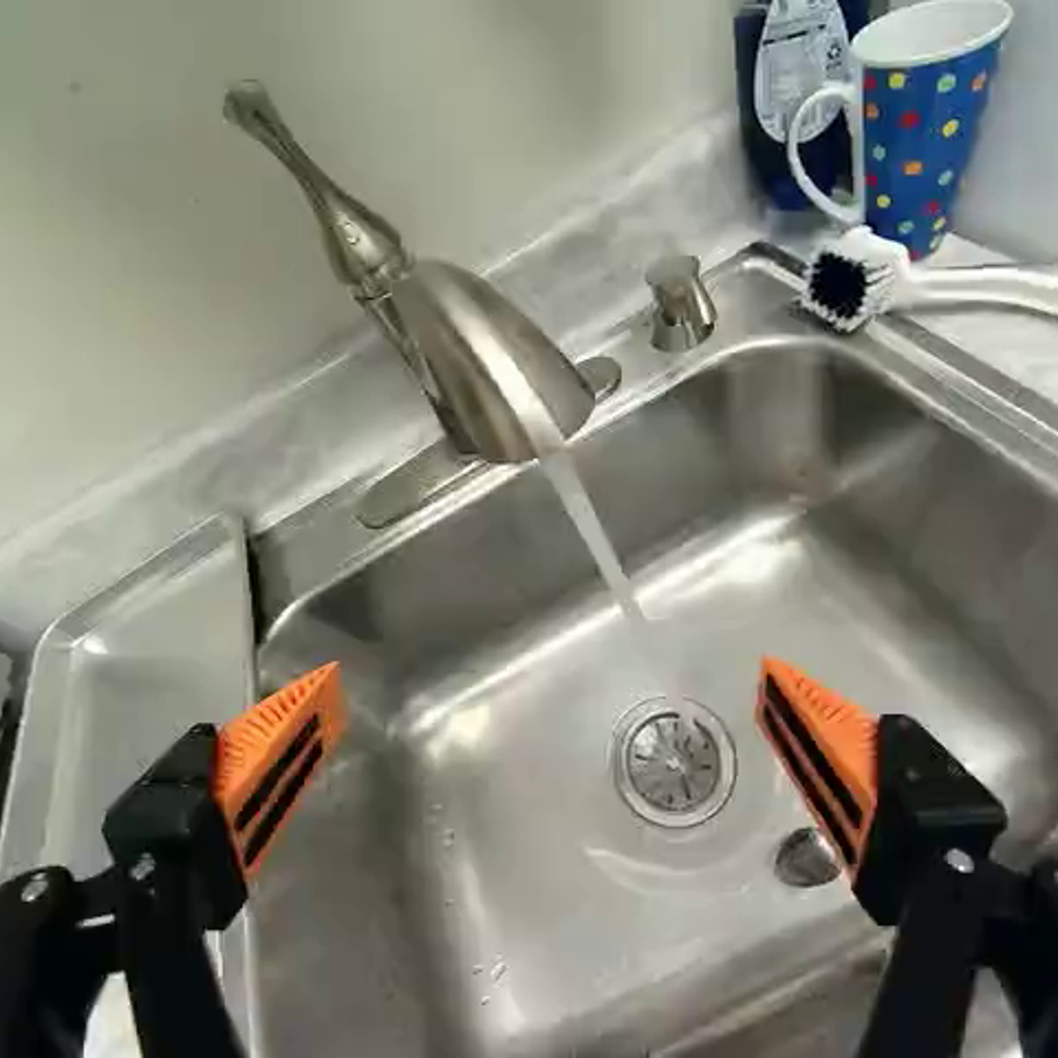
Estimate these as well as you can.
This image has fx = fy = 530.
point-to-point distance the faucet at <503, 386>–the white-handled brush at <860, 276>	12.1 inches
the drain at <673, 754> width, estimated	4.3 inches
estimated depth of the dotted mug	11.8 inches
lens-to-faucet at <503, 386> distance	7.9 inches
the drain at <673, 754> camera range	19.5 inches
